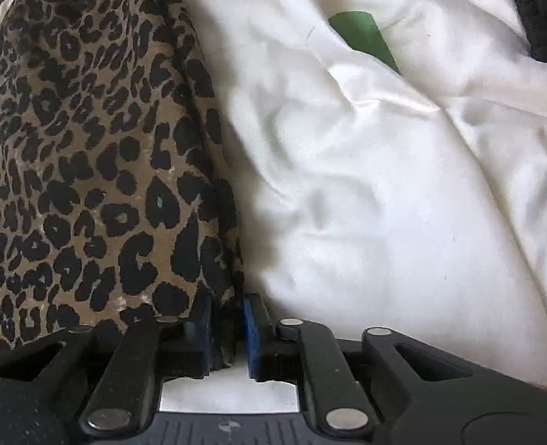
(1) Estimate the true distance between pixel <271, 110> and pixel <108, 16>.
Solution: Around 0.156 m
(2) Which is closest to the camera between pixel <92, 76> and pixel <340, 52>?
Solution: Pixel <340, 52>
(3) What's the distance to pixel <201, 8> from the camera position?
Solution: Around 0.235 m
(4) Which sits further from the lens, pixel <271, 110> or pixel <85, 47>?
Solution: Pixel <85, 47>
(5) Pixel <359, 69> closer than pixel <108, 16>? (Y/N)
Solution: Y
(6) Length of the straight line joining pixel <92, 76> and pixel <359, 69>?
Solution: Around 0.173 m
